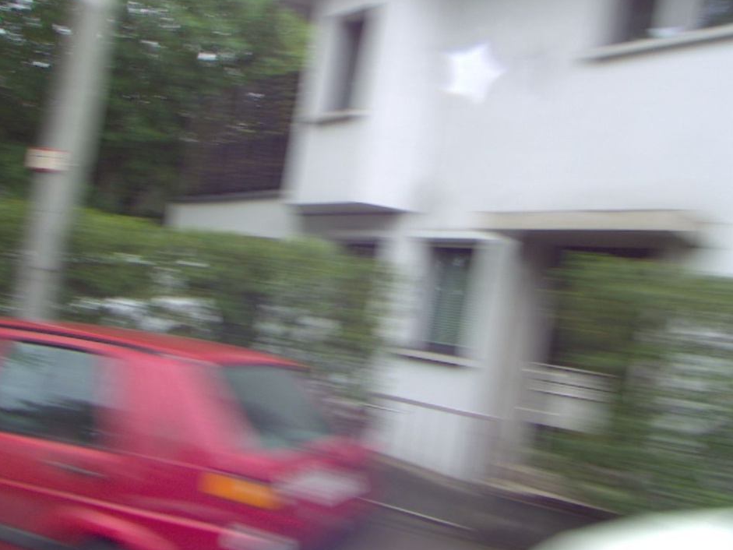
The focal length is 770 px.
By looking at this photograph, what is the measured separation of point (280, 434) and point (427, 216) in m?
6.37

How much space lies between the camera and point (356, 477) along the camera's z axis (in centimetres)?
396

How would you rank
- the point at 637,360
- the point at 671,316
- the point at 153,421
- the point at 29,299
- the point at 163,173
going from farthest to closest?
the point at 163,173 > the point at 29,299 > the point at 671,316 > the point at 637,360 > the point at 153,421

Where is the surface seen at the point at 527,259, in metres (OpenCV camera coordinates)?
(1.73, -0.15, 8.43)

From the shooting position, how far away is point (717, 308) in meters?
5.17

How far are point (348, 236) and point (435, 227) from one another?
1.51 m

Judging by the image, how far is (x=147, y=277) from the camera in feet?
24.7

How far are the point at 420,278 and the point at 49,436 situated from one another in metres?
6.48

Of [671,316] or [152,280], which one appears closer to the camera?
[671,316]

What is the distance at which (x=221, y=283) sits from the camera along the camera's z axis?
6.82 meters

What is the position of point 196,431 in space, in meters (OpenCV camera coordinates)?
(-0.71, 0.63, 3.13)

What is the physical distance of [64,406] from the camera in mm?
3881

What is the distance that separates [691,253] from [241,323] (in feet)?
13.6

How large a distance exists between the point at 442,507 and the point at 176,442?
4.48 metres

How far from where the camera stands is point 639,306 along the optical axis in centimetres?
535

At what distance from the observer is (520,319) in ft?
27.5

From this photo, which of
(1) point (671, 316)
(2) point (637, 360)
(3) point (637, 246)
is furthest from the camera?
(3) point (637, 246)

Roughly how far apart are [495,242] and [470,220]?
52cm

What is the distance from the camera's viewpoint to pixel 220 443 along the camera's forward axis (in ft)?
10.1

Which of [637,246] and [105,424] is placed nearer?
[105,424]

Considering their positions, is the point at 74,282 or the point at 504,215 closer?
the point at 74,282

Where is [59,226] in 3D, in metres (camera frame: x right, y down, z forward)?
(-2.89, -0.44, 7.22)

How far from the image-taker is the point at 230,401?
329cm
